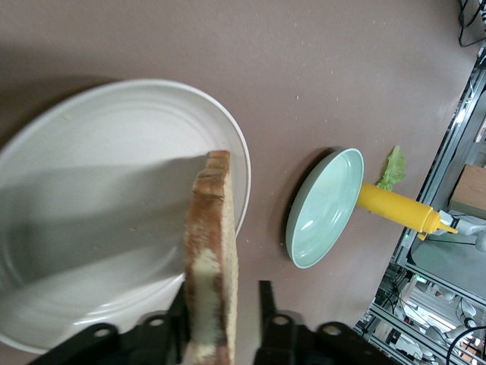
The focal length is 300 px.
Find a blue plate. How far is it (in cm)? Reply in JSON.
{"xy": [326, 198], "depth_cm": 49.0}
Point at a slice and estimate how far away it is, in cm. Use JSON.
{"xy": [211, 258], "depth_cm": 12.6}
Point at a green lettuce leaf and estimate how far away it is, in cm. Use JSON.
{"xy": [393, 175], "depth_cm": 73.5}
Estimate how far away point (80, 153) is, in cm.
17.6
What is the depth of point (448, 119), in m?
1.137
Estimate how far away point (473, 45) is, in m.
0.950
